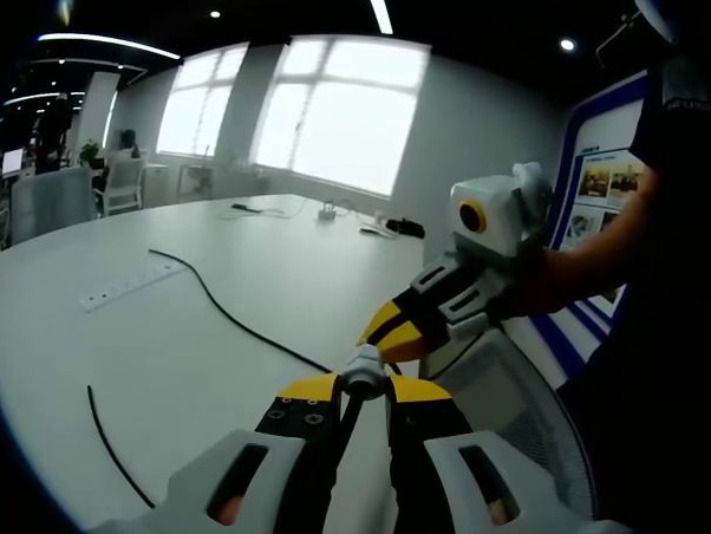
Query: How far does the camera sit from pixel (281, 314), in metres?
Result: That's 0.49 m.
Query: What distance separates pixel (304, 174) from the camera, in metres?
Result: The depth is 2.64 m.
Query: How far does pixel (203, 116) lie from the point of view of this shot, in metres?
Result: 2.81 m or so.
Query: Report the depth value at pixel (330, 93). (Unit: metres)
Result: 2.30 m.
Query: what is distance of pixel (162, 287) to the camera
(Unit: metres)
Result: 0.42 m or so.
